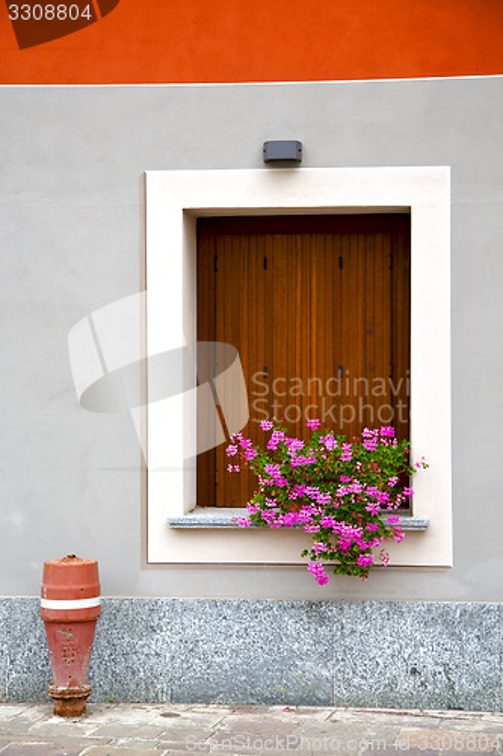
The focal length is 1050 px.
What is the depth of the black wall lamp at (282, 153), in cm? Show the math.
Endpoints: (262, 152), (302, 151)
Real span ≈ 24.7 cm
Apparent span = √((302 − 262)² + (152 − 151)²) = 40 px
Depth = focal length × real span ÷ apparent span = 1050 × 24.7 ÷ 40 = 648.4 cm
